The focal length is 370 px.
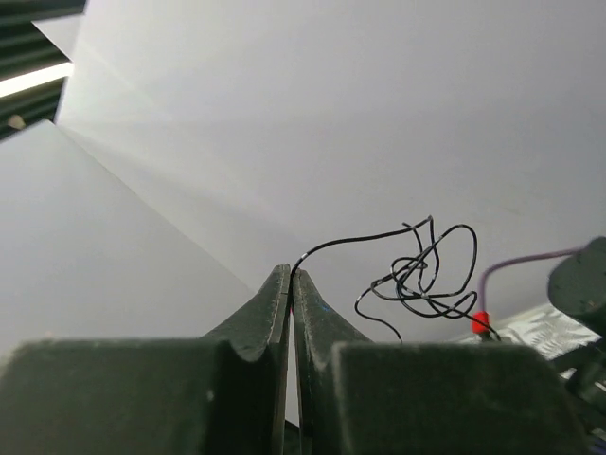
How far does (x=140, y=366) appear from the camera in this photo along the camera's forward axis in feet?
0.11

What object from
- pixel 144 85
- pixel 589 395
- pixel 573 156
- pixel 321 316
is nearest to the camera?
pixel 321 316

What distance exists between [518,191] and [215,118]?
54.8cm

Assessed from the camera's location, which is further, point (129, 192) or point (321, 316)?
point (129, 192)

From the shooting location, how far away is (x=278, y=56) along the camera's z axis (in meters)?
0.60

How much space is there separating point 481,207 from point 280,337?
0.65 meters

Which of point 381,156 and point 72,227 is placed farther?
point 72,227

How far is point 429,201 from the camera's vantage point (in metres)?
0.67

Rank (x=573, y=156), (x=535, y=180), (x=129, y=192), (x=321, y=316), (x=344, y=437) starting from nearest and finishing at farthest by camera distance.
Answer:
(x=344, y=437) < (x=321, y=316) < (x=573, y=156) < (x=535, y=180) < (x=129, y=192)

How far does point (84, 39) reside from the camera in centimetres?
68.6

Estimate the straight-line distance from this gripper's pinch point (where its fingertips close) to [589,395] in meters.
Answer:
0.32

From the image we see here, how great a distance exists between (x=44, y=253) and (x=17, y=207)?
106 millimetres

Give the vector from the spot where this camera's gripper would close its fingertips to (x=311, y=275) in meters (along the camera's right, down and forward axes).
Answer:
(0.038, 0.085, 0.719)

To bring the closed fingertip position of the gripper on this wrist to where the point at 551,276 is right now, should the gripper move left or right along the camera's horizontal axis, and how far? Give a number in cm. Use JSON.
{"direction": "right", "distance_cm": 22.5}

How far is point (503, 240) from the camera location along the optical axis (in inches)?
26.22

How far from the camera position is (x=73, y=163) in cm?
81.5

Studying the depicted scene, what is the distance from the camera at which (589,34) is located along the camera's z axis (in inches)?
18.32

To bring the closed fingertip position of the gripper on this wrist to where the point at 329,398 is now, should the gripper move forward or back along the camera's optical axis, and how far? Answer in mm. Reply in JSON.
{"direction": "back", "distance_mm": 108}

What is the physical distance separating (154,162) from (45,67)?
2.21 metres

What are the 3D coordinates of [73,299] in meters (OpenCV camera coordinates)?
(-0.421, 0.129, 0.697)

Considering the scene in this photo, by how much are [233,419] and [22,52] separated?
2.84 meters

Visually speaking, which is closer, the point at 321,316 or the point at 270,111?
the point at 321,316

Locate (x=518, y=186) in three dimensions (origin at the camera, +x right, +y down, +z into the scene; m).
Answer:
(0.365, -0.073, 0.602)

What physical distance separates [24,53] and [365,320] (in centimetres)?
250.9

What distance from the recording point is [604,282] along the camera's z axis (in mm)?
273

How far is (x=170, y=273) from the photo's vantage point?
84.4 centimetres

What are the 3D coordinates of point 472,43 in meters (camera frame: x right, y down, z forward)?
(0.243, -0.258, 0.506)
